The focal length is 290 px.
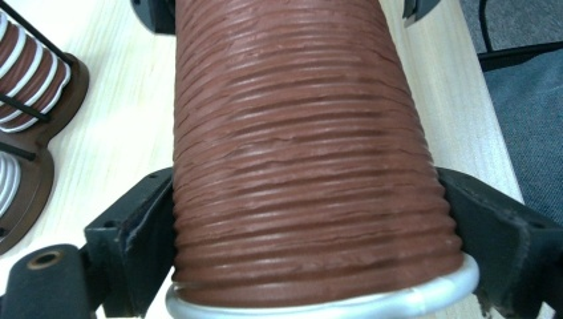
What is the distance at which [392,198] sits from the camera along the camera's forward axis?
59 millimetres

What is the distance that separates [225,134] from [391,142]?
0.120ft

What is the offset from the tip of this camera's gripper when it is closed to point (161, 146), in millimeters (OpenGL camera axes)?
(-103, 18, -111)

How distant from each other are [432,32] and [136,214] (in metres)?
0.209

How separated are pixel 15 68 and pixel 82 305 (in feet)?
0.908

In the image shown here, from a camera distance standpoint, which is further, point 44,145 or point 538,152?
point 44,145

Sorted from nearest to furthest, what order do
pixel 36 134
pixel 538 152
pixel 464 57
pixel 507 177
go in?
pixel 507 177
pixel 464 57
pixel 538 152
pixel 36 134

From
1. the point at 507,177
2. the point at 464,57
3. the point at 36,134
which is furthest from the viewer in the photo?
the point at 36,134

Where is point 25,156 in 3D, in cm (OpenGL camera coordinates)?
(-21.6, 0.3, -24.1)

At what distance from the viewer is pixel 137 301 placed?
66 mm

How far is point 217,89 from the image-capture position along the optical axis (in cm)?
6.8

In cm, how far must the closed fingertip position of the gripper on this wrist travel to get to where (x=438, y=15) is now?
16.7

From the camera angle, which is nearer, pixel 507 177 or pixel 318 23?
pixel 318 23

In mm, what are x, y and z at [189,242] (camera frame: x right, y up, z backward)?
(-21, -19, -65)

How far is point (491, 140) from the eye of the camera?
0.157 m

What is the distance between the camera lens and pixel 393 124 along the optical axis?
0.066m

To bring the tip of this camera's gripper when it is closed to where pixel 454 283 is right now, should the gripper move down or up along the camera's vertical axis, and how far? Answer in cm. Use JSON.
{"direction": "down", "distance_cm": 1.7}

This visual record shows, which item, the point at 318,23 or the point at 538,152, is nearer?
the point at 318,23

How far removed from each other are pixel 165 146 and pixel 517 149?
0.862 feet

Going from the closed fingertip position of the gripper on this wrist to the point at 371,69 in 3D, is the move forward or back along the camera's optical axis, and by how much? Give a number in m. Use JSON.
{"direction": "back", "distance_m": 0.044}

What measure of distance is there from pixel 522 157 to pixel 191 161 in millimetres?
239

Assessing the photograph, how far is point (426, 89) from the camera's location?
0.179 metres

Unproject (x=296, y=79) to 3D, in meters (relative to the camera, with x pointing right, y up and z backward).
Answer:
(0.003, 0.018, -0.063)

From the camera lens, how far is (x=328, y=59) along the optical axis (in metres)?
0.066

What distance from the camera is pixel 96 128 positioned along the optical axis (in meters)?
0.257

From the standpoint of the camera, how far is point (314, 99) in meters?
0.062

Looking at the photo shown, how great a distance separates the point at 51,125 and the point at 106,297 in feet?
0.882
